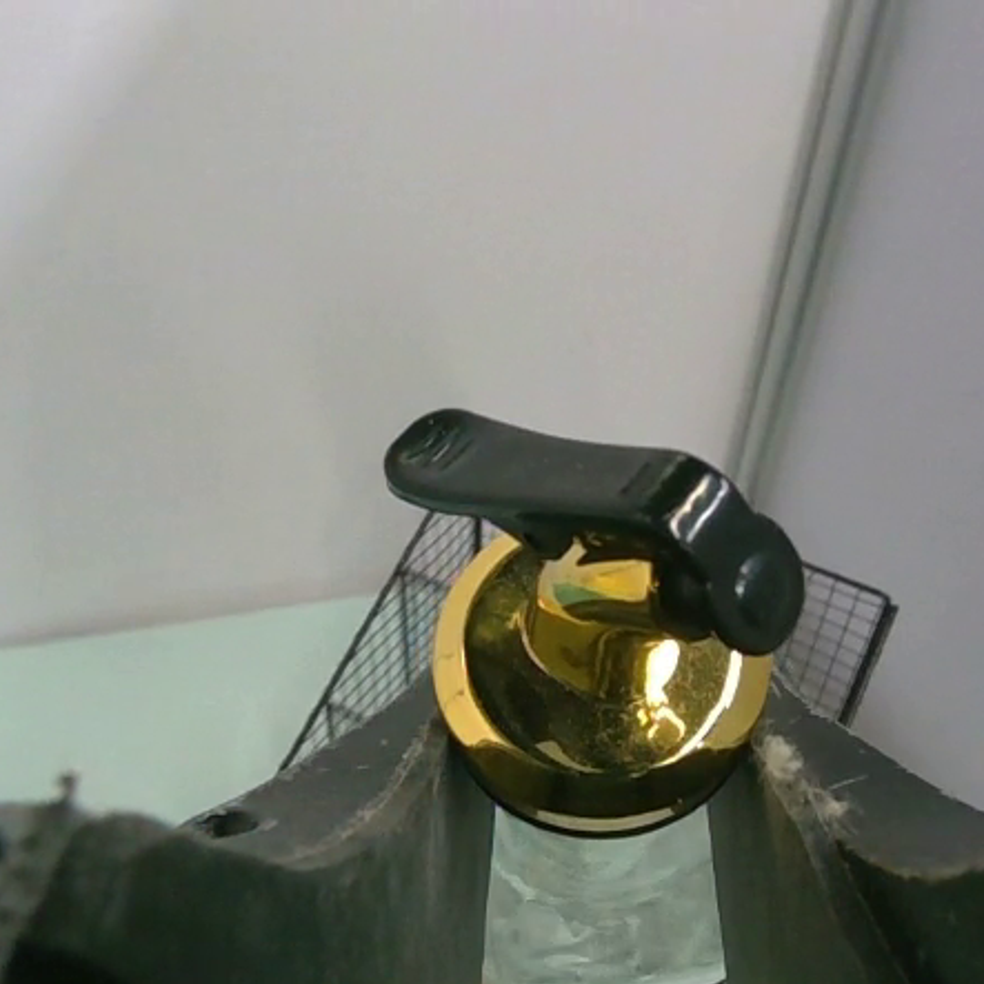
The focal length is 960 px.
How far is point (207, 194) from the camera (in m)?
0.547
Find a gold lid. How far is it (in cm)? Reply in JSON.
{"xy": [600, 711], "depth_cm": 10.4}
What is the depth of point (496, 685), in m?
0.105
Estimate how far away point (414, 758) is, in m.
0.092
